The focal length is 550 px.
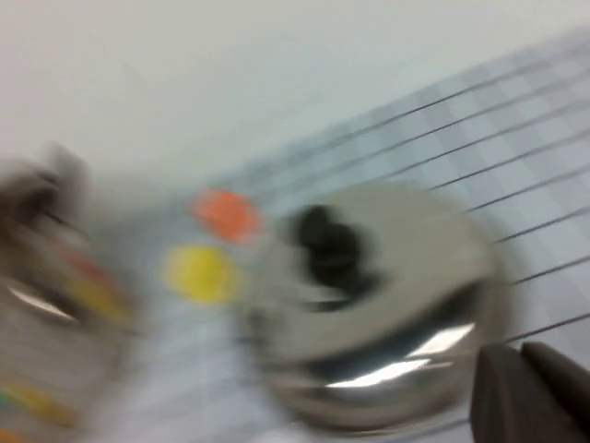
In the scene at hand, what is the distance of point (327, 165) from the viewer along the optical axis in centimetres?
56.1

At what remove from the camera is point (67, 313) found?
440 millimetres

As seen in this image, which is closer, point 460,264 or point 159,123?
point 460,264

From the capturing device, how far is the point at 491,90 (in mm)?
523

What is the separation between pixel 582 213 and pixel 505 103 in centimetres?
15.6

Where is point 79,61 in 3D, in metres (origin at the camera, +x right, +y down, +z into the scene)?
(-0.196, -0.158, 0.529)

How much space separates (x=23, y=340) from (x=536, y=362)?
1.303ft

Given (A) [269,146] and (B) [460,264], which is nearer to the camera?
(B) [460,264]

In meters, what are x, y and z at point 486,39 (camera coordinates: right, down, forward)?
(0.194, -0.184, 0.547)

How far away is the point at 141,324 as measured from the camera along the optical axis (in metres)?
0.528

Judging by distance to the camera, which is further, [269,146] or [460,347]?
[269,146]

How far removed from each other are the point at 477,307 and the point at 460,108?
0.237 m

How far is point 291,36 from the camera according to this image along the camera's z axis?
1.733 ft

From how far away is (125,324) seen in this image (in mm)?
504

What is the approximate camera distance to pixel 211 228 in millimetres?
553

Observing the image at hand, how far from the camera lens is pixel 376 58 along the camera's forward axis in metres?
0.551

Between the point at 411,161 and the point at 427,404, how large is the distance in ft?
0.792
